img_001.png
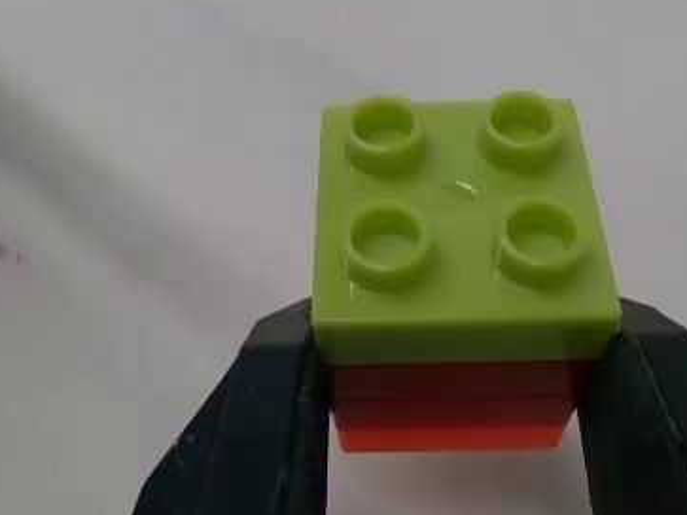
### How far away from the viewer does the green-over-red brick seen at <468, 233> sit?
8.3 cm.

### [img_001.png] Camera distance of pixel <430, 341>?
8.0 cm.

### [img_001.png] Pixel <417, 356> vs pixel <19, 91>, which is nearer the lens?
Pixel <417, 356>.

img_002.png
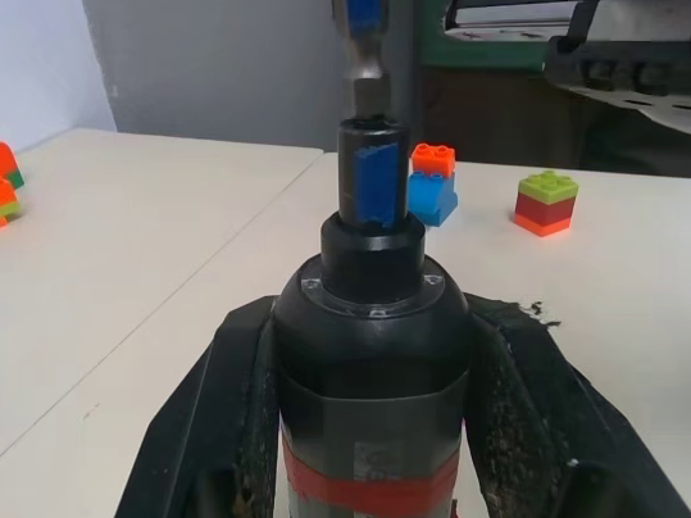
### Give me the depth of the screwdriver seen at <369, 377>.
7.3 cm.

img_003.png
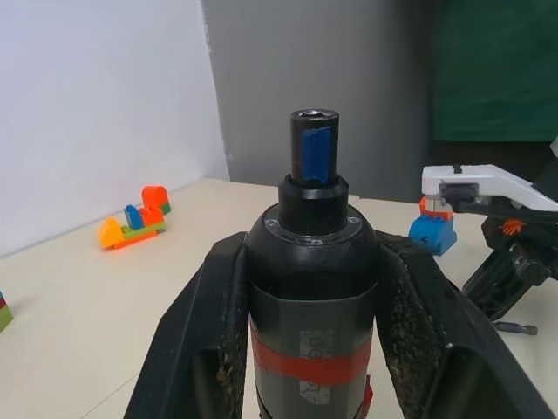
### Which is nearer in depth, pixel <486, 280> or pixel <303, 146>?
Pixel <303, 146>.

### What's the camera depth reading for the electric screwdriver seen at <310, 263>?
7.3 cm.

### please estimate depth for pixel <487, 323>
6.2 cm.

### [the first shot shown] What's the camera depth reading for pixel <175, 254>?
16.8 cm.

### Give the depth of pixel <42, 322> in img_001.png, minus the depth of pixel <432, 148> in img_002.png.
-25.8 cm.

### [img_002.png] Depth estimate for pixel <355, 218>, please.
7.6 cm.

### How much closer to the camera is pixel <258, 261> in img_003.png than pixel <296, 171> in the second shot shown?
46.2 cm.

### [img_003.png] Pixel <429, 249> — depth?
37.7 cm.

